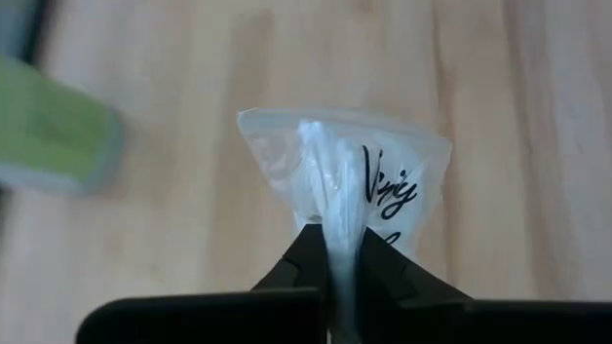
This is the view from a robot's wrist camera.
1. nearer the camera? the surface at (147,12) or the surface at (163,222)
The surface at (163,222) is nearer the lens.
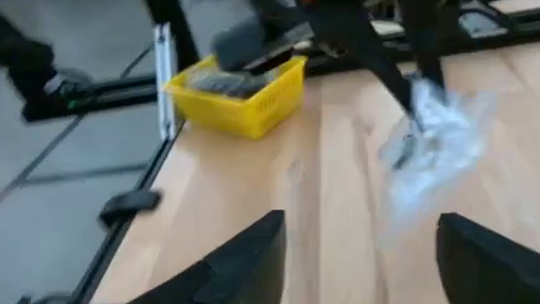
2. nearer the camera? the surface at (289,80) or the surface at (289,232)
The surface at (289,232) is nearer the lens.
